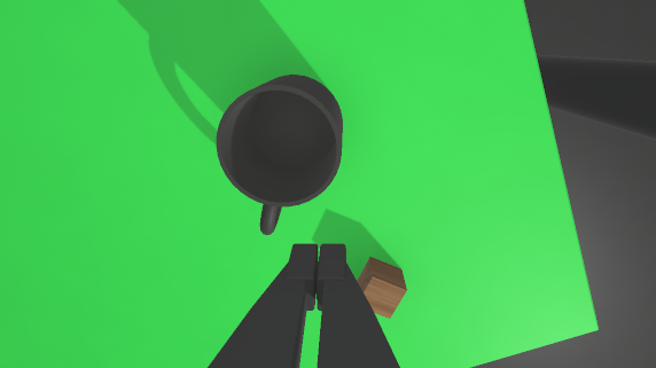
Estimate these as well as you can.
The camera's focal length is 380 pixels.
Compute the depth of the block at (382, 286) in camera coordinates.
314mm.
What distance separates the mug at (281, 143) from the camera?
305mm.
between pixel (590, 122) and pixel (489, 346) which is further from camera
Pixel (590, 122).
Depth estimate for pixel (568, 10), please.
1040mm.
Give the depth of pixel (158, 258) relative to the camera.
352mm.
What's the depth to pixel (529, 255)?
334mm.
depth of pixel (76, 316)
379mm.
